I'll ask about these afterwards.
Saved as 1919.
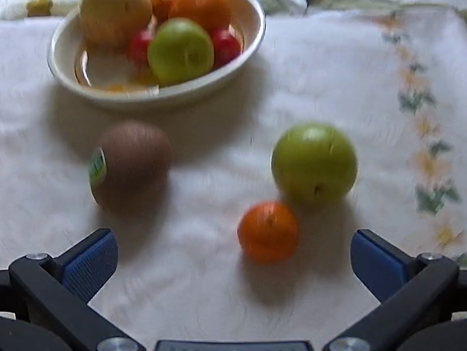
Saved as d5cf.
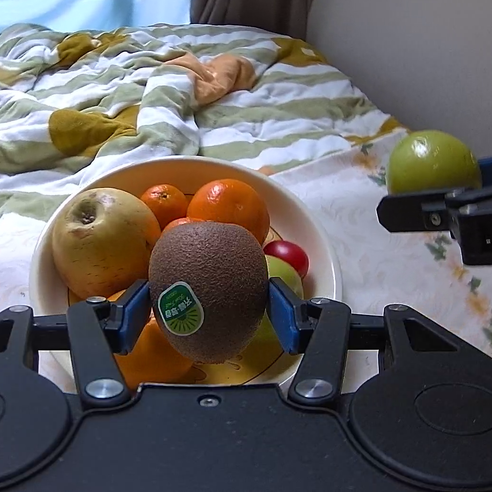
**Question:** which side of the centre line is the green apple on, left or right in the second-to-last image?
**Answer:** right

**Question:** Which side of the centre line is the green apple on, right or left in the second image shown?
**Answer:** right

